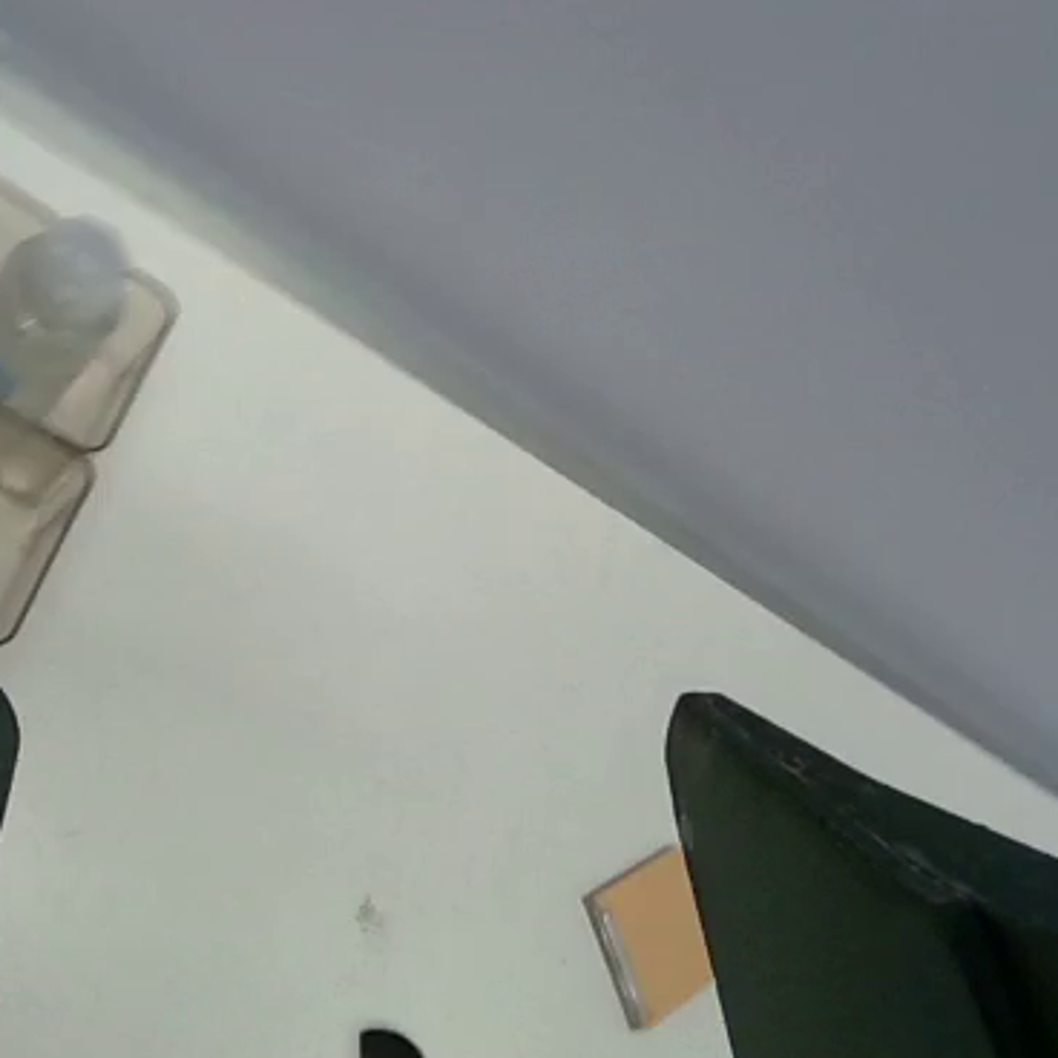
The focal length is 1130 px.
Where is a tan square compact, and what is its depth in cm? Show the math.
Location: (654, 935)
Endpoints: (629, 868), (681, 1005)
Size in the image = √((681 - 629)² + (1005 - 868)²) = 147 px
True size ≈ 7.1 cm
Distance from the camera = focal length · true size / size in the image = 1130 · 7.1 / 147 = 54.6 cm
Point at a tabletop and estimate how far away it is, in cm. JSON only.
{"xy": [337, 625], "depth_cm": 50.4}
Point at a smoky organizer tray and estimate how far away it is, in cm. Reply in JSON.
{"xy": [21, 553], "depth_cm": 43.3}
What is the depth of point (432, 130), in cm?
47.7
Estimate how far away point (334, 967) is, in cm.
45.7
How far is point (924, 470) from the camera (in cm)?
57.9
